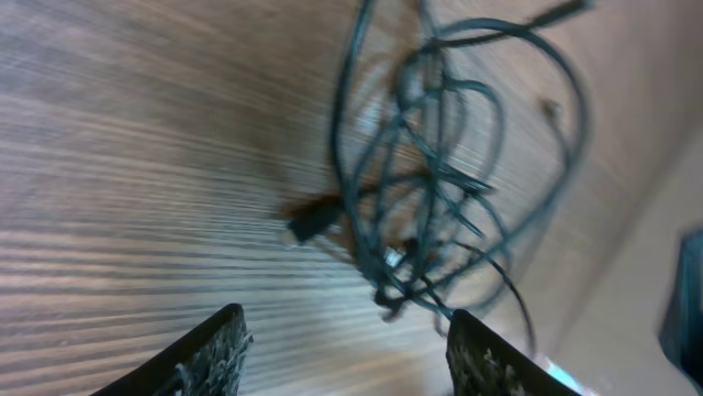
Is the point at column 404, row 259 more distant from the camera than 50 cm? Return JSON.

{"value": false}

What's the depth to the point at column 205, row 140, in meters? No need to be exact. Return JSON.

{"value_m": 0.13}

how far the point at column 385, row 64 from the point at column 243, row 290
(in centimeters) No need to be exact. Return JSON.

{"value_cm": 12}

